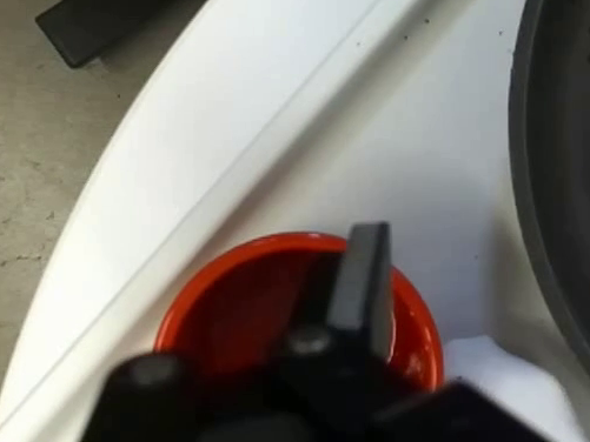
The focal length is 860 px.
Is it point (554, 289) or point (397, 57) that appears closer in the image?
point (554, 289)

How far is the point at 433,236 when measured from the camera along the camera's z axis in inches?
14.08

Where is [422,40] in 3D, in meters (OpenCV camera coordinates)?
(0.052, -0.075, 0.352)

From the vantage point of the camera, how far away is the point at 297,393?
0.110m

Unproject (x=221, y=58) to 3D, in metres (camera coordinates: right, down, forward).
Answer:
(-0.029, -0.067, 0.363)

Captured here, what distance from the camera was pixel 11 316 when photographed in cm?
118.6

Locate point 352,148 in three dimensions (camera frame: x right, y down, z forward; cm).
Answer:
(2.4, -3.0, 35.8)

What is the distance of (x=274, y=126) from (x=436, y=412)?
25.3 centimetres

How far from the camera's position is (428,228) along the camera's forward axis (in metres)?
0.357

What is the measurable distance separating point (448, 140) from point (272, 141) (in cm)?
7.3

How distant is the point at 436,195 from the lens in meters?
0.356

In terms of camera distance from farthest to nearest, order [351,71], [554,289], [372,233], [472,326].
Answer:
[472,326]
[351,71]
[554,289]
[372,233]

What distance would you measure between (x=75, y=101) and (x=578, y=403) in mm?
917

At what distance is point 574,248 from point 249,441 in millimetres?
251

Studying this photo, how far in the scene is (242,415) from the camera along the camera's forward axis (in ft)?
0.373

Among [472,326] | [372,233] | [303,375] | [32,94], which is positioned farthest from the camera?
[32,94]

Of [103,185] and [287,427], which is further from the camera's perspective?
[103,185]

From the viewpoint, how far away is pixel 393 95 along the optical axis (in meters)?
0.355

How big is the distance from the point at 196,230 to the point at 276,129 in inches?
1.94

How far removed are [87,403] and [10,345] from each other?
0.865 m

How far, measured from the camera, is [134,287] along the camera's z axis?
34.9cm

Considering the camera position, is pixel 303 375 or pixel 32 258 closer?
pixel 303 375

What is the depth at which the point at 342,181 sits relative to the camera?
1.178ft
